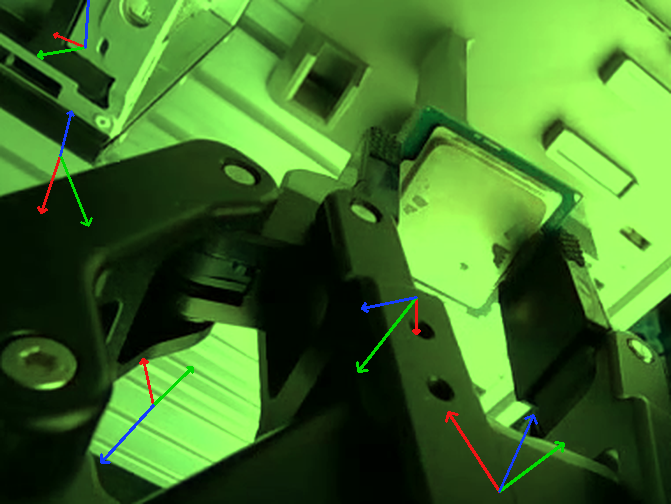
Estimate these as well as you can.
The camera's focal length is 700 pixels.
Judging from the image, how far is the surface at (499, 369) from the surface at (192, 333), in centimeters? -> ~41.2 centimeters.
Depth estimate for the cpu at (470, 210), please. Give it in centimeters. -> ~14.5 centimeters.
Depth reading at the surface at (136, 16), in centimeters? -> ~22.1 centimeters.
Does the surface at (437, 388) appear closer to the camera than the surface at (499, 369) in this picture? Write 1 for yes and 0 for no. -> 1
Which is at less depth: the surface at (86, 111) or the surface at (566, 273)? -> The surface at (566, 273).
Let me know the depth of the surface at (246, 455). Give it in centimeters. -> ~7.2 centimeters.
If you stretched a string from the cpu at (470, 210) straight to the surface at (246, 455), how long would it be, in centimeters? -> ~8.7 centimeters.
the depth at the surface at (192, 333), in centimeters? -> ~10.9 centimeters.
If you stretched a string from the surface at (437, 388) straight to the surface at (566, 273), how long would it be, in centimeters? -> ~6.6 centimeters.
